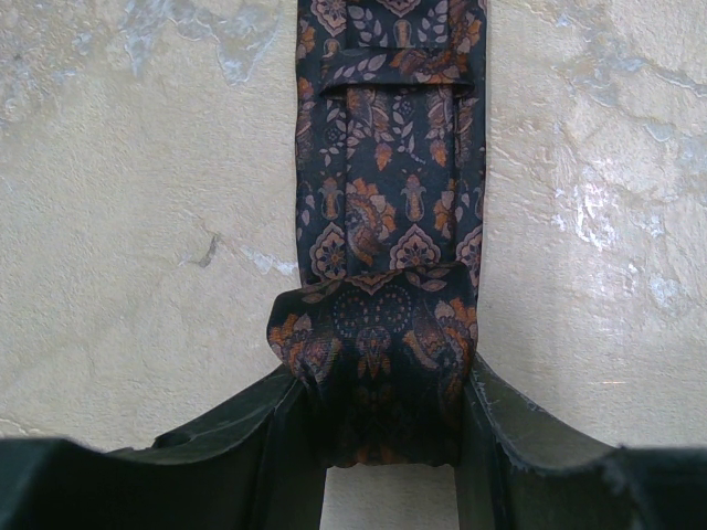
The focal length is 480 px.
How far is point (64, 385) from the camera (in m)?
0.16
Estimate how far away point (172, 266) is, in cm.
16.2
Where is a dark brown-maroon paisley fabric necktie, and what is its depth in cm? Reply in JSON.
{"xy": [373, 328], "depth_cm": 11.1}
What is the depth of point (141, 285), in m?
0.16
